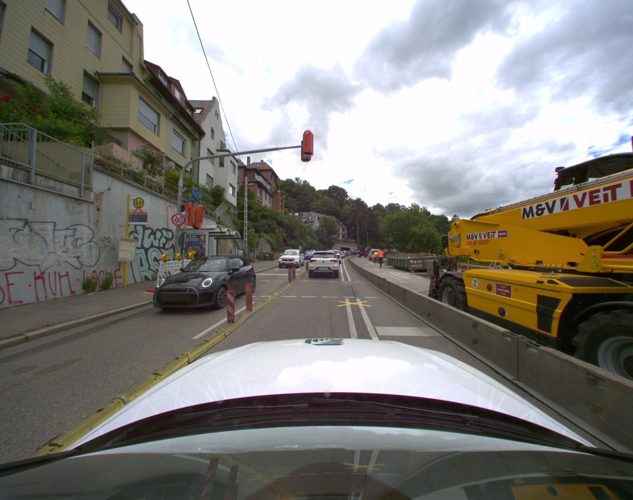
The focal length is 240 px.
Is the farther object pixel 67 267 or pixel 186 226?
pixel 186 226

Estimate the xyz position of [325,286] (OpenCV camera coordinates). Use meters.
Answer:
(0.18, 1.61, 10.23)

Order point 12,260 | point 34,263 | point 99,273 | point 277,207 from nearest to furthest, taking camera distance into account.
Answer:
point 12,260
point 34,263
point 99,273
point 277,207

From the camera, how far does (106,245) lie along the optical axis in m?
8.56

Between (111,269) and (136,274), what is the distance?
118 centimetres

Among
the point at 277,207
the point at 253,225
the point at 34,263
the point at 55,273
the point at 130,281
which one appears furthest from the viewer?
the point at 277,207

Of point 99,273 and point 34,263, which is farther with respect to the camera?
point 99,273

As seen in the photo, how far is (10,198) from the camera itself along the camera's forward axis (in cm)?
603

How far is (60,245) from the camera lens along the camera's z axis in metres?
7.07

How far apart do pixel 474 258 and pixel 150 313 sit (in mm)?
7998

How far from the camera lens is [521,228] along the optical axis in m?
4.29

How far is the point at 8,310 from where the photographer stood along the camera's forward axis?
569 cm

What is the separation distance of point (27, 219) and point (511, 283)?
1114cm

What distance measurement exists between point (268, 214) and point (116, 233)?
3604 centimetres

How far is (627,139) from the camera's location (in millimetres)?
2245

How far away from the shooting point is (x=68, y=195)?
7.37 metres

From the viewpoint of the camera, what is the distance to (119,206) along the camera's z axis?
9293 mm

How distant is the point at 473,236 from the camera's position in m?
5.48

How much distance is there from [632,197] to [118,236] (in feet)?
43.1

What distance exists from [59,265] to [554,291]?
11327mm

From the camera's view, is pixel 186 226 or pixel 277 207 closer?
pixel 186 226

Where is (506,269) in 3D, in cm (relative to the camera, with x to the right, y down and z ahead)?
(316, 35, 403)

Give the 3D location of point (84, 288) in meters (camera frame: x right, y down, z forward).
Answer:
(-7.65, 1.27, 7.66)
